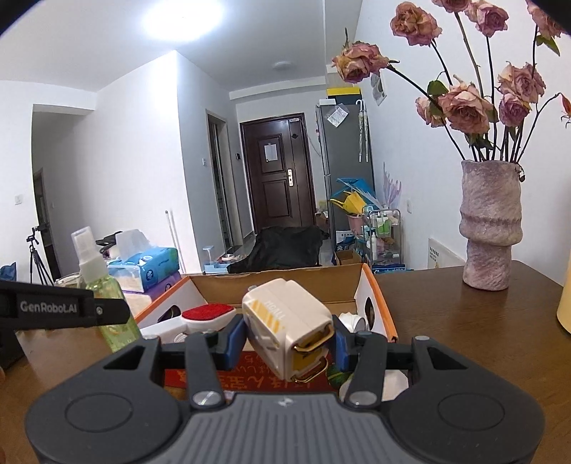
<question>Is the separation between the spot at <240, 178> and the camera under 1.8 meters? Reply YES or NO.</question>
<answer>NO</answer>
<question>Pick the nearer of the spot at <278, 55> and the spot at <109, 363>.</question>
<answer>The spot at <109, 363></answer>
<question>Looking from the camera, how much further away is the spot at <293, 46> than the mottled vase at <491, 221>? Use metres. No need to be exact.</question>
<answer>2.26 meters</answer>
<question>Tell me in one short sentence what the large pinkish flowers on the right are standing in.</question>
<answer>The flowers are standing in a tall, rough-textured vase.</answer>
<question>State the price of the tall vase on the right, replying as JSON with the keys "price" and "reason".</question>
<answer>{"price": null, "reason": "The vase's price can't be told from the photo."}</answer>
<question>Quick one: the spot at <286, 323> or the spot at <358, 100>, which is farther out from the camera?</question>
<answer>The spot at <358, 100></answer>
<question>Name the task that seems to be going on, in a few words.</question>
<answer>Picking up or placing an item at a box.</answer>
